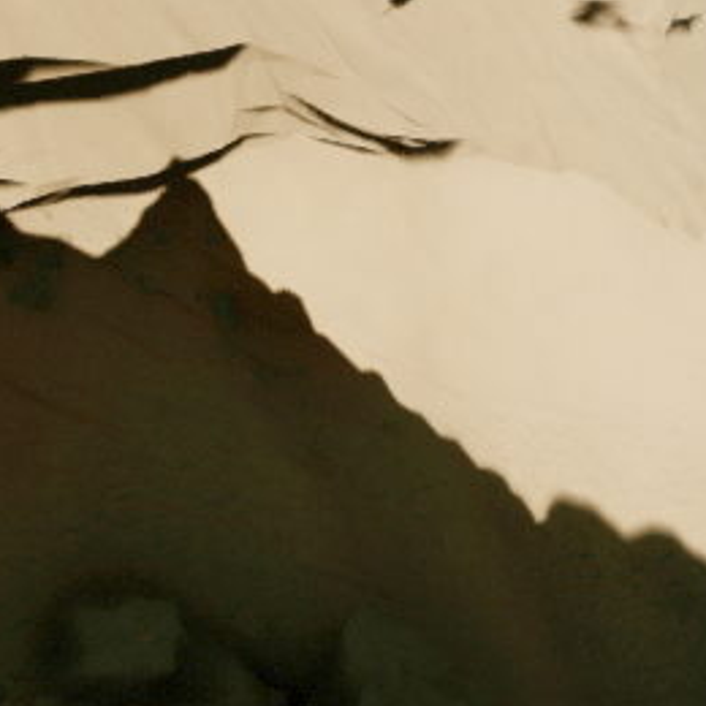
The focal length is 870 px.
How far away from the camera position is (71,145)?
51.1 feet

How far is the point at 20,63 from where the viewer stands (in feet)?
43.4

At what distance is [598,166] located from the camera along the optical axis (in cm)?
2391

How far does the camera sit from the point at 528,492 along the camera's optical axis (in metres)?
21.1

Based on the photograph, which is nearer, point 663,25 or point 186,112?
point 186,112

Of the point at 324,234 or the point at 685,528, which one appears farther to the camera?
the point at 685,528

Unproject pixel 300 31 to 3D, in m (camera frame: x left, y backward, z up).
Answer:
(1.02, -17.50, 6.64)

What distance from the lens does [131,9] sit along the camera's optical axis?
46.6 feet

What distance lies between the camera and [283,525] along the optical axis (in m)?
16.1

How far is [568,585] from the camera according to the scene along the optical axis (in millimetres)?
20195

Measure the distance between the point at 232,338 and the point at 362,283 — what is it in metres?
3.64

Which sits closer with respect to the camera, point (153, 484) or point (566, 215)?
point (153, 484)

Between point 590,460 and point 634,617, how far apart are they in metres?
4.02

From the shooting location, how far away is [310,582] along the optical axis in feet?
51.0

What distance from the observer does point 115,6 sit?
1401cm

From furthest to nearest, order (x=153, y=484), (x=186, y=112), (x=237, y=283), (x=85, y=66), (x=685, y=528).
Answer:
(x=685, y=528) → (x=237, y=283) → (x=186, y=112) → (x=153, y=484) → (x=85, y=66)

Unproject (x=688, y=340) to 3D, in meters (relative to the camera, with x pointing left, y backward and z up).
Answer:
(-10.39, -25.70, 0.44)

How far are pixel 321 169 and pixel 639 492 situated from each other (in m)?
11.9

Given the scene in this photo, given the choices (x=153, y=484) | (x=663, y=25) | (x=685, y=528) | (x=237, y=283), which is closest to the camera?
(x=153, y=484)

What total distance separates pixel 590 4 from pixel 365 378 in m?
12.5

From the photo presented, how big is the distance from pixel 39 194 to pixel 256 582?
24.9ft

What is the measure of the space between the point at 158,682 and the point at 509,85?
1595 cm

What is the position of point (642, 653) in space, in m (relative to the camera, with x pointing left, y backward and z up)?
(-6.72, -19.93, -6.79)
